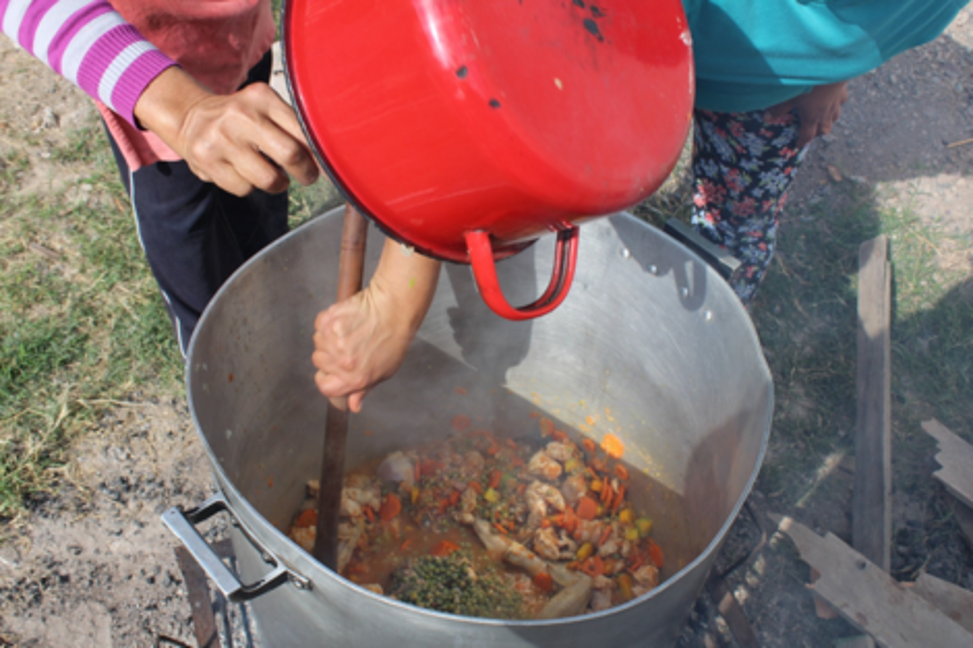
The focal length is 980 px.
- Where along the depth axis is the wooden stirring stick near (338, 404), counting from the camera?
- Somewhere near 1.10 m.
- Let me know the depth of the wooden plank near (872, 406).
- The depth is 1.53 m.
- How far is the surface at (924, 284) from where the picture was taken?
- Approximately 1.78 m.
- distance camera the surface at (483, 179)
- It's 0.77 m away.
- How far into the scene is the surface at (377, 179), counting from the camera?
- It's roughly 0.82 m from the lens.
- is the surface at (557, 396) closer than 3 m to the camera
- Yes
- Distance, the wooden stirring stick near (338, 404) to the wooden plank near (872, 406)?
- About 0.89 m.
